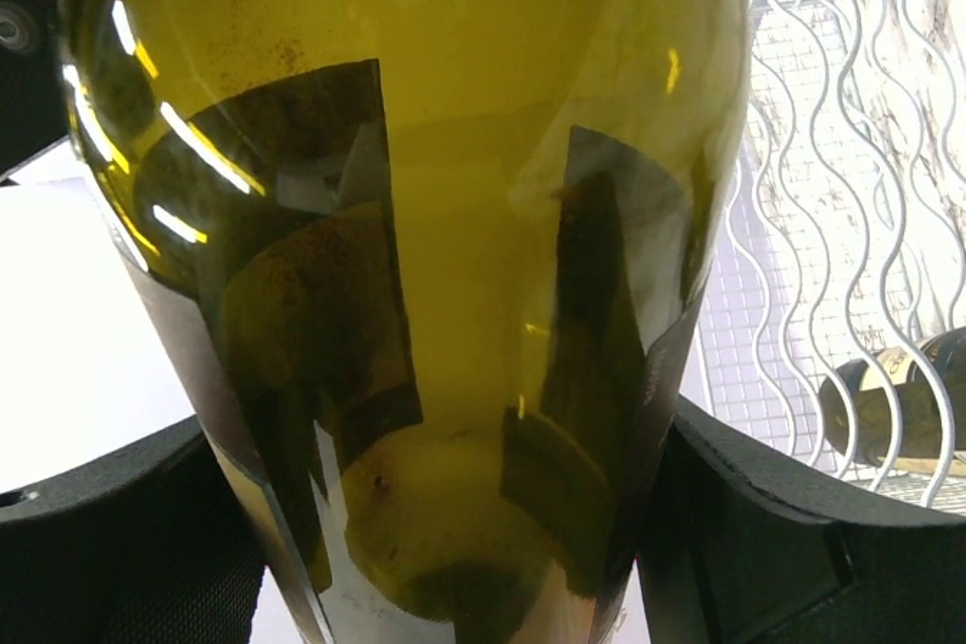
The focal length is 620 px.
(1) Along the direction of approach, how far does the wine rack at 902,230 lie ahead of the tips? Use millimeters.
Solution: 236 mm
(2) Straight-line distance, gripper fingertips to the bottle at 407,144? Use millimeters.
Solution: 106 mm
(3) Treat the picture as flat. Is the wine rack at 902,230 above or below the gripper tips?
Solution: above
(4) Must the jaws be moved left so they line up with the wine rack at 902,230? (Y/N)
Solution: N
